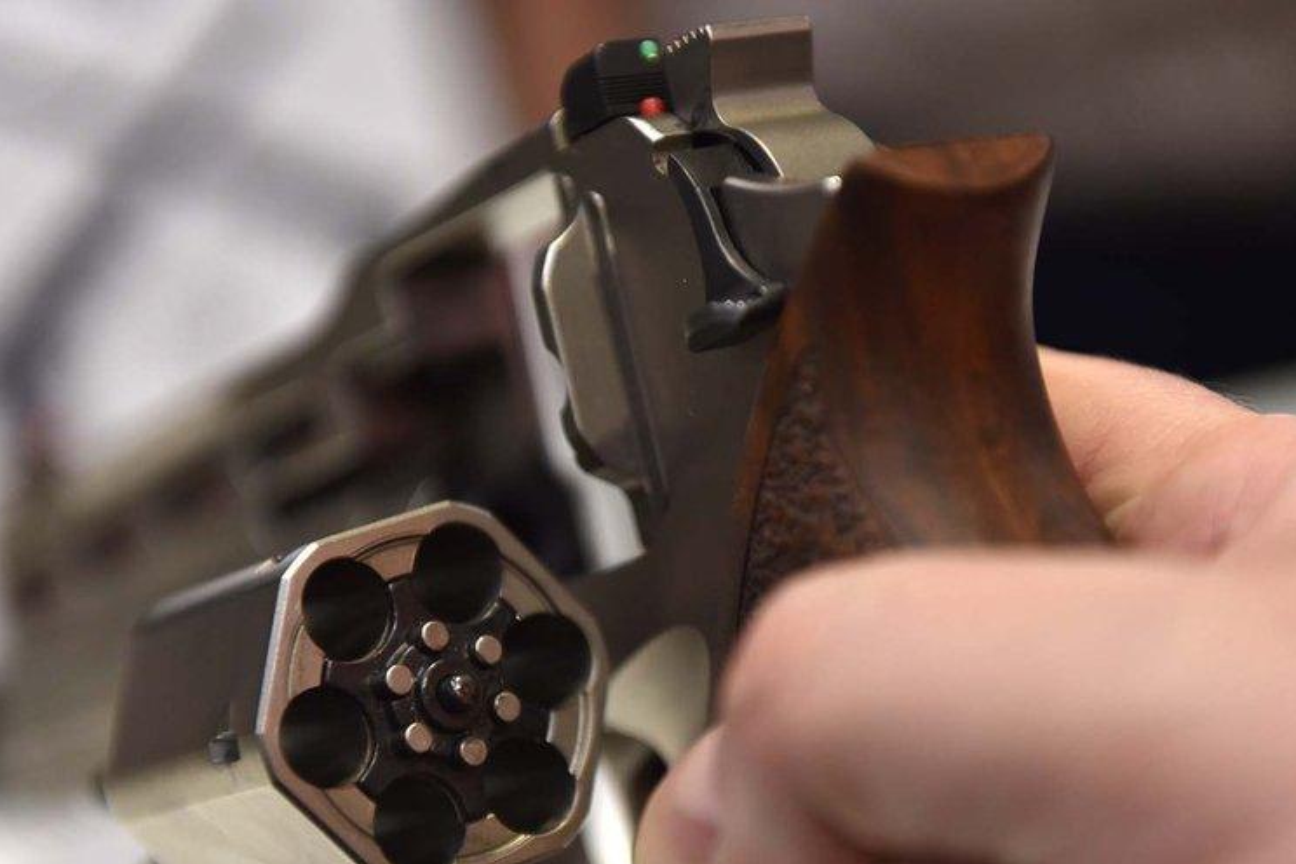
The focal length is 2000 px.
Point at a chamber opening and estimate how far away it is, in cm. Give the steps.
Position in the image: (345, 608)
Edges: (340, 558), (352, 659)
Span in the image = √((352 - 340)² + (659 - 558)²) = 102 px
Physical span ≈ 1.1 cm
Depth = focal length × physical span / span in the image = 2000 × 1.1 / 102 = 21.6 cm
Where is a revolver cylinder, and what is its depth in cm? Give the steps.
Position in the image: (361, 720)
Edges: (107, 786), (601, 654)
Span in the image = √((601 - 107)² + (786 - 654)²) = 511 px
Physical span ≈ 5.5 cm
Depth = focal length × physical span / span in the image = 2000 × 5.5 / 511 = 21.5 cm
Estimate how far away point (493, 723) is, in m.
0.218
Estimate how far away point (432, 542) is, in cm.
21.8
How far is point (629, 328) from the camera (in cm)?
22.5
